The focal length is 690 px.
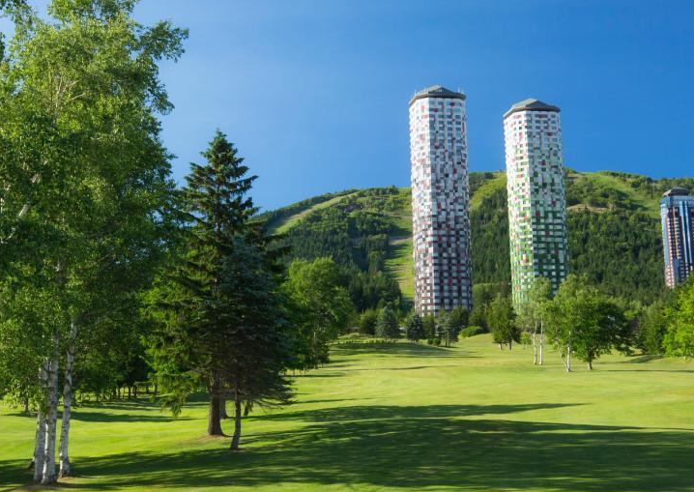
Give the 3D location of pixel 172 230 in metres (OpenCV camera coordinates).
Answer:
(-7.22, -0.66, 29.00)

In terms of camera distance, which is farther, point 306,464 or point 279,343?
point 279,343

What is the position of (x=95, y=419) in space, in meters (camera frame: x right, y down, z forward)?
(-19.73, 13.56, 55.87)

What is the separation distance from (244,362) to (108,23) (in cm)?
1623

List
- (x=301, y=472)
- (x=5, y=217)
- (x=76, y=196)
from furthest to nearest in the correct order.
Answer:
(x=301, y=472) > (x=76, y=196) > (x=5, y=217)

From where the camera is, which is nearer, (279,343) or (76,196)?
(76,196)

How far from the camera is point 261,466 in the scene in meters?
28.1

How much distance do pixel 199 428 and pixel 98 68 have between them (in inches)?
1040

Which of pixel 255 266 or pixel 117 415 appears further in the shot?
pixel 117 415

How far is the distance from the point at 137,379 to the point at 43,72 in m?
51.7

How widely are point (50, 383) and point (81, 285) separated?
396 centimetres

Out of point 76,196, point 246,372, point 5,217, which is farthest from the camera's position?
point 246,372

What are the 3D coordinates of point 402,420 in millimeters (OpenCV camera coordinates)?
(3297, 10280, 40607)

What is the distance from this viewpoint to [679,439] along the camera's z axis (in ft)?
98.7

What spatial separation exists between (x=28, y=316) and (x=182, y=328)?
13.1 meters

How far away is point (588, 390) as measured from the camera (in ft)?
193

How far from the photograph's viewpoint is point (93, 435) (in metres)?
45.5

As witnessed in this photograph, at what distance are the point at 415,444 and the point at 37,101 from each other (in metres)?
21.2

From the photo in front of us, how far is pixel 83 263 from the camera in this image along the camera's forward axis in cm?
2591

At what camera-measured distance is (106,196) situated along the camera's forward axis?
25.9 metres

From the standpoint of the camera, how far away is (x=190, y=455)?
3301 centimetres

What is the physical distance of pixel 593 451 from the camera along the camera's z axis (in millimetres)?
27294

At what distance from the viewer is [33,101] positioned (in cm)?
2477
